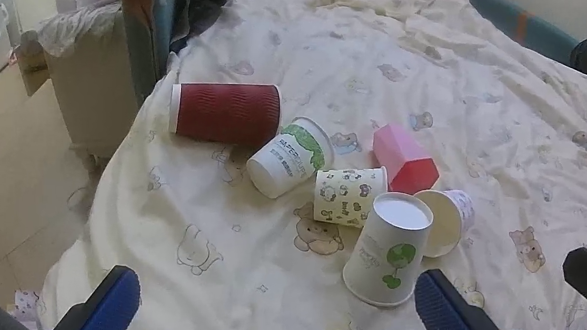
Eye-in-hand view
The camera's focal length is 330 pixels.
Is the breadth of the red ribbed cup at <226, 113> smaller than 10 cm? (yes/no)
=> yes
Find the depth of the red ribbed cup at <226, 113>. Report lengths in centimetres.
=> roughly 36.4 cm
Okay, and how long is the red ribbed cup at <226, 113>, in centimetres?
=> roughly 12.7 cm
